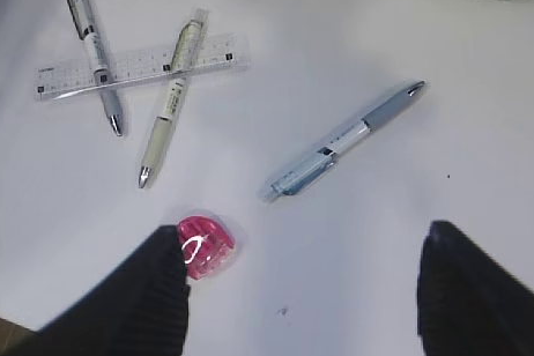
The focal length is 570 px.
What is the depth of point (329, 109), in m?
0.43
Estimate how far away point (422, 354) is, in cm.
38.5
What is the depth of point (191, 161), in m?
0.43
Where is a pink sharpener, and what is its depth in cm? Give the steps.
Location: (207, 245)
Edge pixels: (200, 216), (215, 271)
Size in pixels = √((215 − 200)² + (271 − 216)²) = 57 px
Physical size ≈ 4.0 cm
Depth = focal length × physical size / size in pixels = 570 × 4.0 / 57 = 40.0 cm
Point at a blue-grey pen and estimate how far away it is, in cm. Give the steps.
Location: (320, 162)
Edge pixels: (269, 200), (424, 82)
Size in pixels = √((424 − 269)² + (200 − 82)²) = 195 px
Physical size ≈ 14.6 cm
Depth = focal length × physical size / size in pixels = 570 × 14.6 / 195 = 42.7 cm
